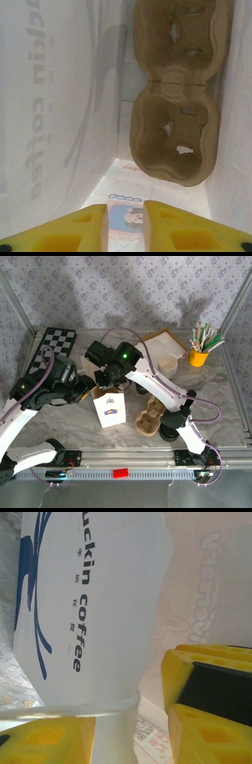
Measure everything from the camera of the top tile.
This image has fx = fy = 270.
Relative to the camera, point (80, 239) sits at a depth of 2.8 inches.
The distance between the lens and point (233, 243) is 2.5 inches.
The range from the camera to point (216, 225) is 2.9 inches.
In camera coordinates, point (173, 224) has a depth of 3.0 inches.
